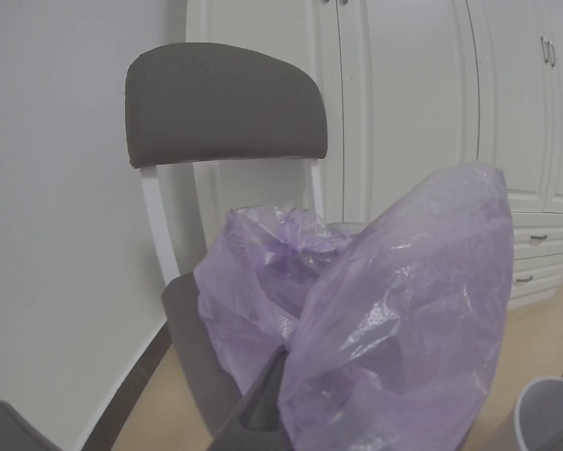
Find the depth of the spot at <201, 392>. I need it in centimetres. 13.5 centimetres
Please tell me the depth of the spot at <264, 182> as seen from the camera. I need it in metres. 0.553 metres
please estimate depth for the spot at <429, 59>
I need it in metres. 0.401 metres
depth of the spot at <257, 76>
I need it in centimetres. 34.3 centimetres
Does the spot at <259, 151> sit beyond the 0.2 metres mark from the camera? yes
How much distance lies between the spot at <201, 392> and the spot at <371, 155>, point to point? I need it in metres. 0.558 metres
